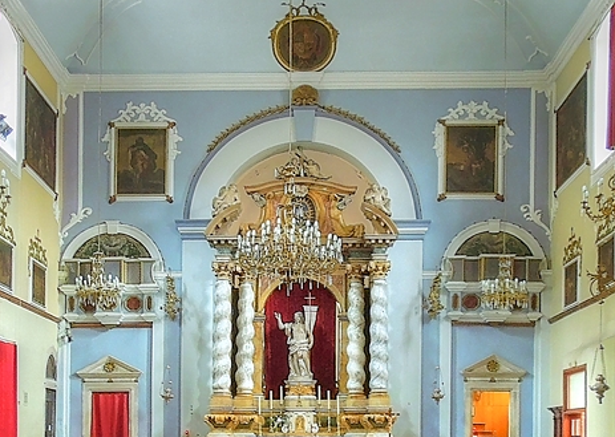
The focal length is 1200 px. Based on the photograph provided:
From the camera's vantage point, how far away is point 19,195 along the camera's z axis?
21097mm

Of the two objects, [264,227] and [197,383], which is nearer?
[264,227]

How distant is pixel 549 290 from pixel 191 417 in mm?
7584

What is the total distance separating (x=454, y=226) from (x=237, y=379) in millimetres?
5379

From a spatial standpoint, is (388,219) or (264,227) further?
(388,219)

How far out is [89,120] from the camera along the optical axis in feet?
81.2

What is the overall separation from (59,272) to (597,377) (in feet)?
35.5

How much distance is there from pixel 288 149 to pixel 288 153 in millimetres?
211

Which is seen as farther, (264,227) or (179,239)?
(179,239)

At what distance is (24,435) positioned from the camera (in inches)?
825

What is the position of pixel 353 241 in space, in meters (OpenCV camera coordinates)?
(0.93, 0.46, 24.02)

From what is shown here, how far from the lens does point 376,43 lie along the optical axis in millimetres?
24322

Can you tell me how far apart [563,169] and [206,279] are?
7.38 m

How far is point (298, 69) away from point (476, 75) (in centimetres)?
370

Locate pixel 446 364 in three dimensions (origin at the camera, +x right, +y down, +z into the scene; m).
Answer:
(2.80, 2.93, 23.93)

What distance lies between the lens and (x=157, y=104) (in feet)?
81.2

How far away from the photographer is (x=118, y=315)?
24.0 meters

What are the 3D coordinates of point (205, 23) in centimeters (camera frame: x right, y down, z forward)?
(-202, -383, 2379)

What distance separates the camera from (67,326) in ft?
78.5

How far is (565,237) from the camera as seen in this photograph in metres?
22.8

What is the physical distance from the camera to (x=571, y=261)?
22.2 meters
